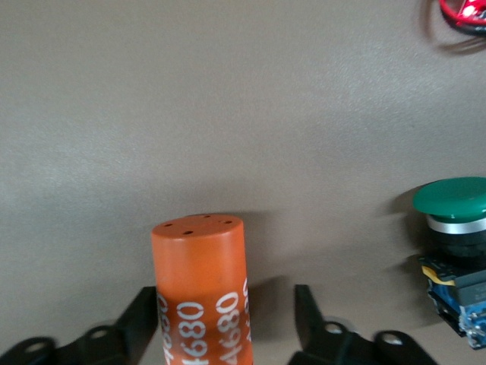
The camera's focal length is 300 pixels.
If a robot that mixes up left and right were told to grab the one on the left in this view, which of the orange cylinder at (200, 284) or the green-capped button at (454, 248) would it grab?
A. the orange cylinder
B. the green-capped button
B
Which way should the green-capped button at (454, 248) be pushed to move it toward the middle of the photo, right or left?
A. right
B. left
B
